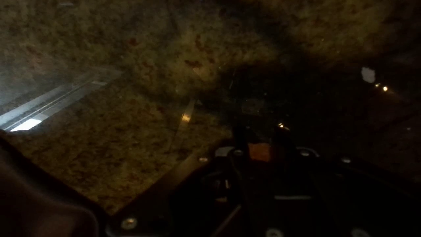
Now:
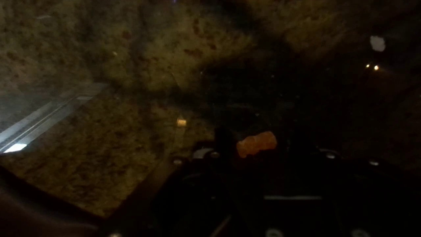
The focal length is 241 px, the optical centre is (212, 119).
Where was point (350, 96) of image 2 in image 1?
[338, 121]
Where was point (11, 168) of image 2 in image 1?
[19, 148]
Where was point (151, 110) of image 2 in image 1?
[150, 111]
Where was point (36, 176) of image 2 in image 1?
[41, 158]
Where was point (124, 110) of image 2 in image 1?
[125, 109]
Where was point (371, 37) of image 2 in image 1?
[363, 68]
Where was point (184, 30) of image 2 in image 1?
[187, 42]
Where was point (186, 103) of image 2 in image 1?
[183, 109]
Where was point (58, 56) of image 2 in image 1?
[71, 53]
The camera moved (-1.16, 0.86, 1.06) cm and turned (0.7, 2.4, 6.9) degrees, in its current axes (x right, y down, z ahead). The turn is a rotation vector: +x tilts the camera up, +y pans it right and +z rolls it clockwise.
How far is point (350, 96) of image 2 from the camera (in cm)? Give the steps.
Match in image 1: (338, 121)
Lens distortion: small
Without the rotation = (338, 121) rotated by (-0.7, -2.4, -6.9) degrees = (325, 110)
Shift in x = 325 − 350 = -25 px
Pixels from centre = 325 − 212 = 113 px
Depth = (focal length × move right − pixels from centre × move ahead) / shift = (241 × (-1.16) − 113 × 1.06) / (-25) = (-279.56 − 119.78) / (-25) = -399.34 / (-25) = 16.0 cm
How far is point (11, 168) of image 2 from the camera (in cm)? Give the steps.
Match in image 1: (19, 148)
Lens distortion: small
Without the rotation = (19, 148) rotated by (-0.7, -2.4, -6.9) degrees = (7, 177)
Shift in y = 177 − 168 = 9 px, too small to triangulate
Depth by eye ≈ 18.1 cm
